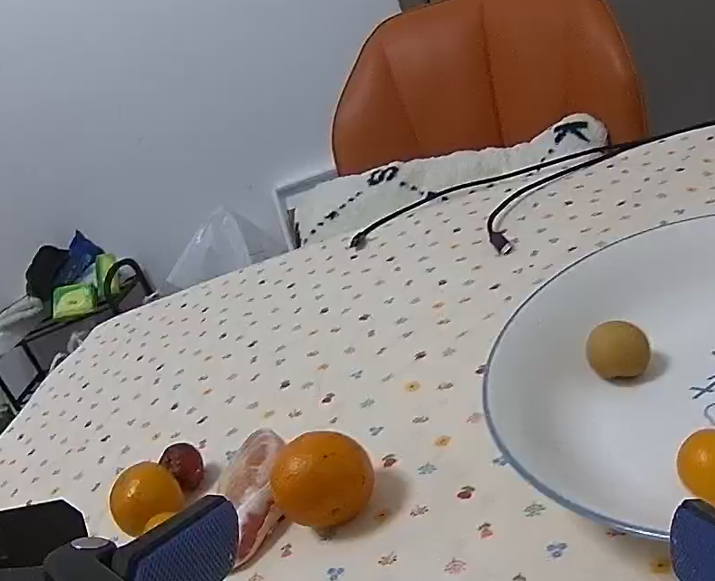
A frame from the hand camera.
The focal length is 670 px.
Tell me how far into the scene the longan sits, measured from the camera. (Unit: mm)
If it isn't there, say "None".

266

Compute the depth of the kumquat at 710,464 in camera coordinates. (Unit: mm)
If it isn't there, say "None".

194

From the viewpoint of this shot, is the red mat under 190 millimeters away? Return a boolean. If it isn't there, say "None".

None

